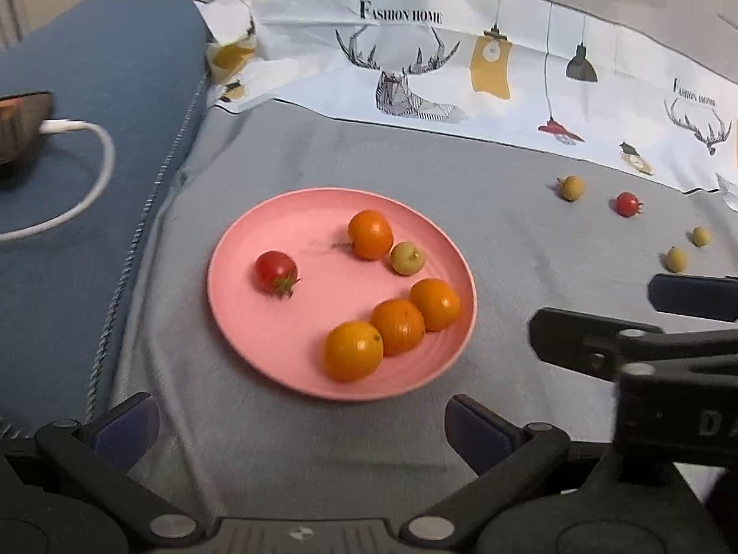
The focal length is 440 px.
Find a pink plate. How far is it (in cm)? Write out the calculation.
Position in the image: (257, 345)
Edge pixels: (206, 277), (476, 312)
Apparent size = √((476 − 206)² + (312 − 277)²) = 272 px
Actual size ≈ 19.8 cm
Depth = focal length × actual size ÷ apparent size = 440 × 19.8 ÷ 272 = 32.0 cm
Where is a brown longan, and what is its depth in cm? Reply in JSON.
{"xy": [571, 188], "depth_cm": 43.1}
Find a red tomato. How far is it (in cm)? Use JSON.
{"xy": [276, 272], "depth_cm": 31.9}
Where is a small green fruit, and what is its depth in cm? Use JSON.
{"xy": [406, 257], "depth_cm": 34.5}
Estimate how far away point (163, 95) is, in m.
0.367
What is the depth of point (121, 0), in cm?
39.4
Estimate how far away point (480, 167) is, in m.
0.467
